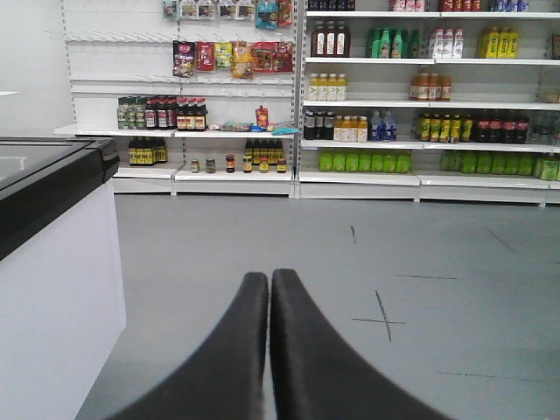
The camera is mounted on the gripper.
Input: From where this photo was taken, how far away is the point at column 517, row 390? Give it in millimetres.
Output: 1380 mm from the camera.
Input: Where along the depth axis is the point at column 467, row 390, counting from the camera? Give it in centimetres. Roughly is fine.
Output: Somewhere near 138 cm.
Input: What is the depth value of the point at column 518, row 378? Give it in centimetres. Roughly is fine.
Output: Looks like 143 cm.
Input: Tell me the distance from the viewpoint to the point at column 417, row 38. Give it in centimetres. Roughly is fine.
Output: 315 cm, roughly.
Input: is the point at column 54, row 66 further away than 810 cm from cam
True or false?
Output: false
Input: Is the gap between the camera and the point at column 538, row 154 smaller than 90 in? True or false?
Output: false
